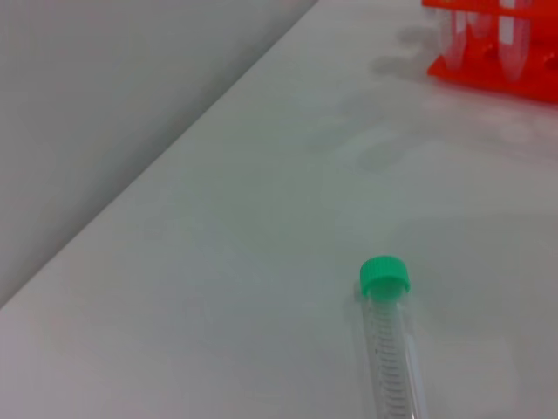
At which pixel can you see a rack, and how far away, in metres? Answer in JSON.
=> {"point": [488, 71], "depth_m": 0.32}
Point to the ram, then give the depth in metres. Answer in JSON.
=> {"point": null, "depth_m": null}
